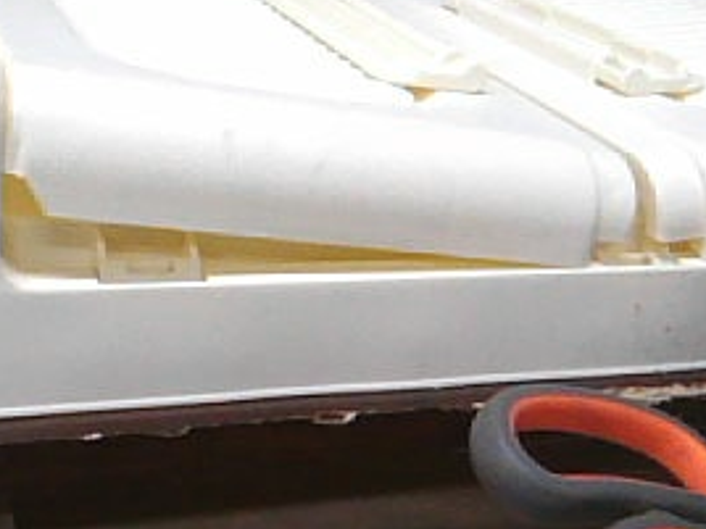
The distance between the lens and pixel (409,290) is 28.4 centimeters.
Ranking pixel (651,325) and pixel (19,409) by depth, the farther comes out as pixel (651,325).
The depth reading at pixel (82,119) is 25.0 centimeters.
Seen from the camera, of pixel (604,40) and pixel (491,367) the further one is pixel (604,40).
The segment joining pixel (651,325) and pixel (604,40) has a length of 12.7 centimeters.
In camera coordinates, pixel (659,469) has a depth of 30.6 centimeters.
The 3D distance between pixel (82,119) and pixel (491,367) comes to 10.8 centimeters.
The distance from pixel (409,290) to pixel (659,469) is 7.8 centimeters.
